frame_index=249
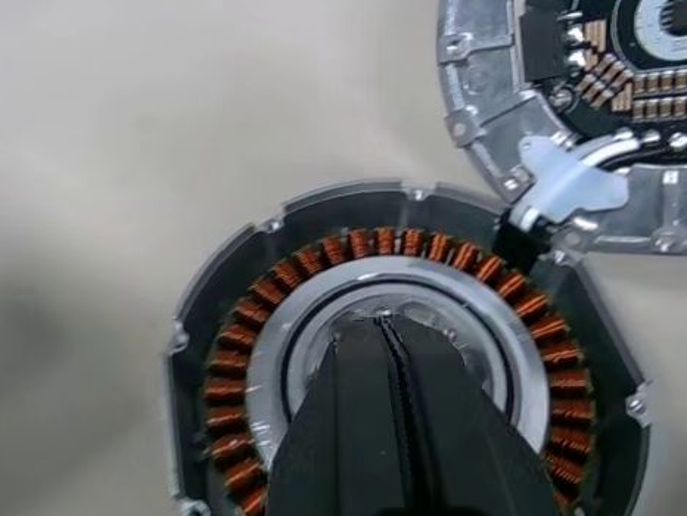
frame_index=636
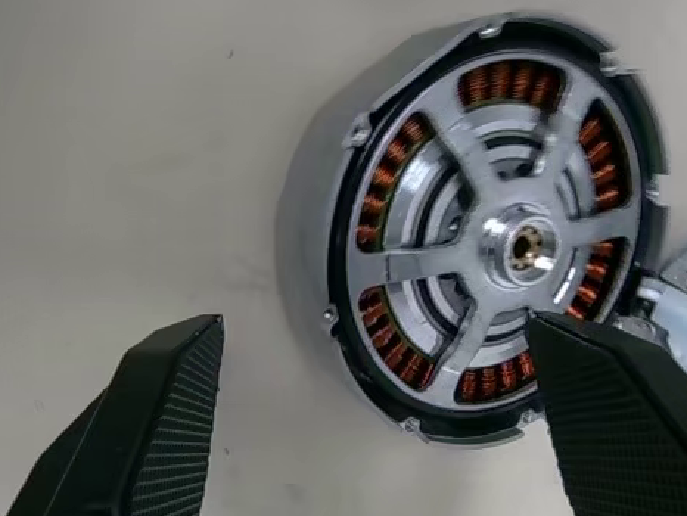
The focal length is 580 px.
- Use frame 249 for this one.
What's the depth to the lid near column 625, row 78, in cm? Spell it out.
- Twelve centimetres.
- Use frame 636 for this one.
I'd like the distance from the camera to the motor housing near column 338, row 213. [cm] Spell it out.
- Thirteen centimetres.
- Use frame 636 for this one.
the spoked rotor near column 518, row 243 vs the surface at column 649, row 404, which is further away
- The spoked rotor near column 518, row 243.
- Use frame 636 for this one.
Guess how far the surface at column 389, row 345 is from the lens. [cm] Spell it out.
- Fourteen centimetres.
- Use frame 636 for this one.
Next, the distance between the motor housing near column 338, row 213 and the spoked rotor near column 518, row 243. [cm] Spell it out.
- Four centimetres.
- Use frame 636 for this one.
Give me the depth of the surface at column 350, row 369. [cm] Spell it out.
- Thirteen centimetres.
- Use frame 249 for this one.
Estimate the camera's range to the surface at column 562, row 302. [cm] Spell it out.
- Thirteen centimetres.
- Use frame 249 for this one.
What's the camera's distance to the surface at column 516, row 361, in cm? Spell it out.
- Twelve centimetres.
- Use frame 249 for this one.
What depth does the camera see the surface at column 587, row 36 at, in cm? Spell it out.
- Twelve centimetres.
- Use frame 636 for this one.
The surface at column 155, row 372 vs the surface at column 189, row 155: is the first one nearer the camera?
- Yes.
